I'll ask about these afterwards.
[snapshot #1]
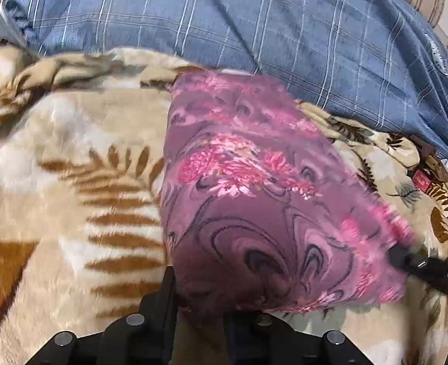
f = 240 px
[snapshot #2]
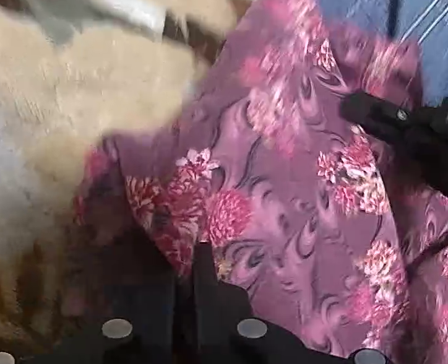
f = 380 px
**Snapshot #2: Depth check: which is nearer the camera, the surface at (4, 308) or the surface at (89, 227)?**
the surface at (4, 308)

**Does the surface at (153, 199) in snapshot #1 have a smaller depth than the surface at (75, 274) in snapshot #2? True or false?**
false

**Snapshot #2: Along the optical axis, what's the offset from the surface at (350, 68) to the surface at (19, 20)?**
-16.9 cm

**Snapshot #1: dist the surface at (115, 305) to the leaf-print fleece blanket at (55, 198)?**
9.7 cm

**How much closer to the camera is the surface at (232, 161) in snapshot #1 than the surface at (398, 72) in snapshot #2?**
17.0 cm

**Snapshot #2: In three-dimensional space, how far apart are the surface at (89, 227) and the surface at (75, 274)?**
2.0 cm

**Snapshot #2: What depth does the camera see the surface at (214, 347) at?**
8.3 cm

